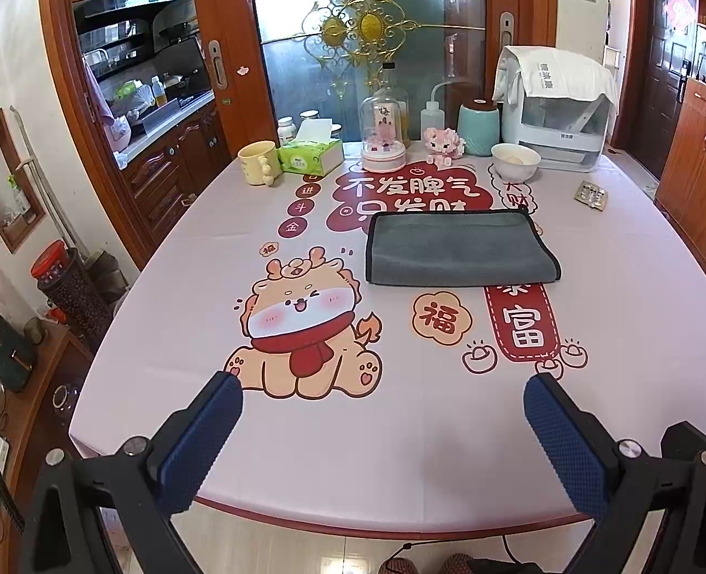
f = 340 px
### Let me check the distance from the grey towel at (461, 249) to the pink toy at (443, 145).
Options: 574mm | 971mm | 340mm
340mm

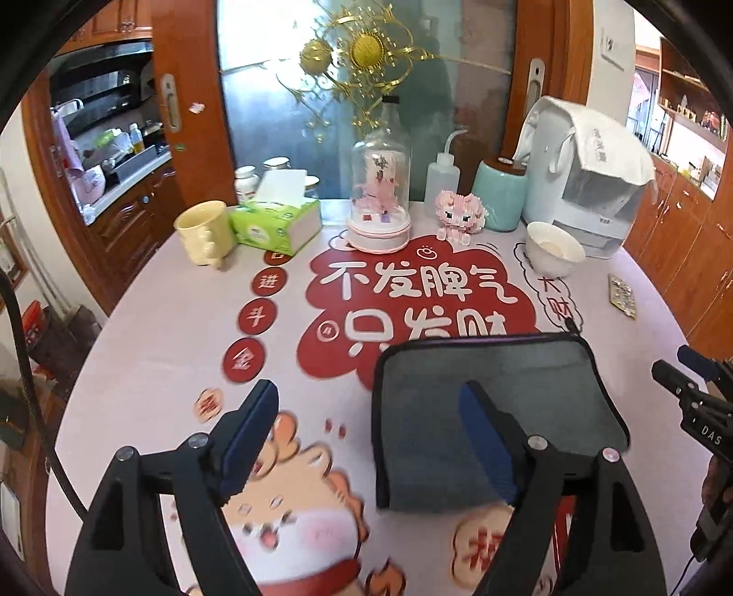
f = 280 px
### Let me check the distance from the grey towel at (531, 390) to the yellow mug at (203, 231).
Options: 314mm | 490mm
490mm

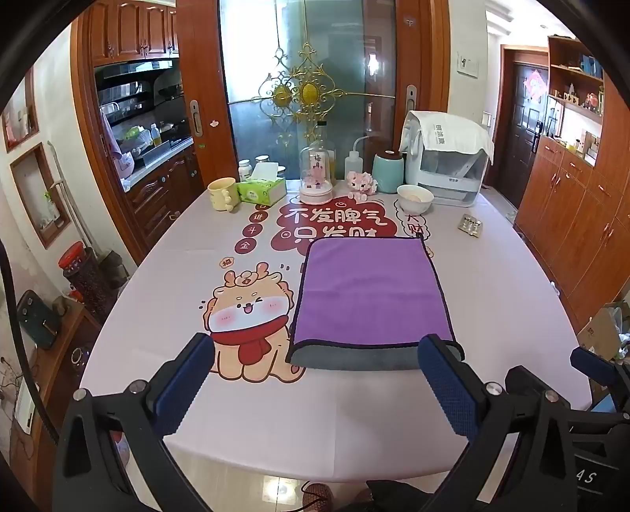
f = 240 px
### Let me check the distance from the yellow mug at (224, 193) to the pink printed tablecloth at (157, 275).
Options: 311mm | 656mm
311mm

